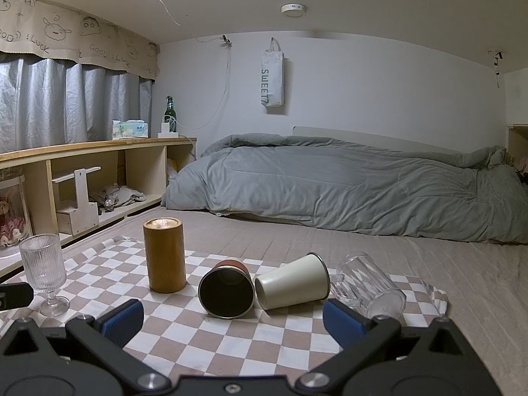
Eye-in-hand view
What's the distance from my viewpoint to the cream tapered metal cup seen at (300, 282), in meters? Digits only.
0.423

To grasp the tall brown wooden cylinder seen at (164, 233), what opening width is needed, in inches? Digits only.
2.7

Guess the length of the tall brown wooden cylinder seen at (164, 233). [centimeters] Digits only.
13.3

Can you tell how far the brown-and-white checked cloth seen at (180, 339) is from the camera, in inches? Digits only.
14.3

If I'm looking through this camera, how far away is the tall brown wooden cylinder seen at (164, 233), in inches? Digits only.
17.8

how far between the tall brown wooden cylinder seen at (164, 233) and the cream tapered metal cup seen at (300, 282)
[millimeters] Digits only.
235

